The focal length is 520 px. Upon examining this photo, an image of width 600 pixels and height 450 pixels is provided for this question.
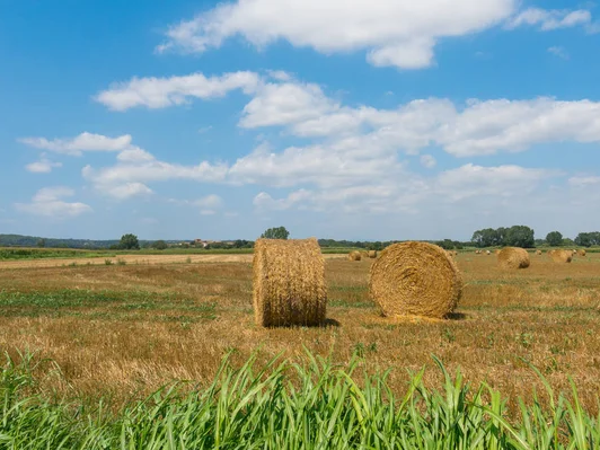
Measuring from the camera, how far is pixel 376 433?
2.69 metres

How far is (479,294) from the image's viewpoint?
21.2m

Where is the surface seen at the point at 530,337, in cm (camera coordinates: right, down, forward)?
(458, 224, 1026)

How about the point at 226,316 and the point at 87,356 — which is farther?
the point at 226,316

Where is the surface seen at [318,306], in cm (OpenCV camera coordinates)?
(46, 202, 1281)

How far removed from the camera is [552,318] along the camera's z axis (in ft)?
45.9

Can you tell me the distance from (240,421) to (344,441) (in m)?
0.66

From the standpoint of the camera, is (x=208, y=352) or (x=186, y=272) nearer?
(x=208, y=352)

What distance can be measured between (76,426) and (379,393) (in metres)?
2.12

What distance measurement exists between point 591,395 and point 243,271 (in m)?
31.6

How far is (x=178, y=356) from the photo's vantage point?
798 cm

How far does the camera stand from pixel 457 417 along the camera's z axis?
108 inches

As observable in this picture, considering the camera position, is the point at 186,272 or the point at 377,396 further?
the point at 186,272

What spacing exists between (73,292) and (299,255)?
13.0 meters

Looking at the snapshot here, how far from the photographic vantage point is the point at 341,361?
26.6 feet

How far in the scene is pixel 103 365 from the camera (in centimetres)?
745

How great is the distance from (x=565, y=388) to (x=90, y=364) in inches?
260

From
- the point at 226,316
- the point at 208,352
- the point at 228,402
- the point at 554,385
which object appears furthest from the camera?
the point at 226,316

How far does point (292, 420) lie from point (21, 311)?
15.3 metres

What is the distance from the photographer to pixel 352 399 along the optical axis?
115 inches

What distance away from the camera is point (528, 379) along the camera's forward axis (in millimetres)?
7091

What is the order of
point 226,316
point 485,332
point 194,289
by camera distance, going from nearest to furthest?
1. point 485,332
2. point 226,316
3. point 194,289

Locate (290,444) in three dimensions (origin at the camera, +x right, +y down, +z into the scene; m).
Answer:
(-0.05, 1.15, 2.69)
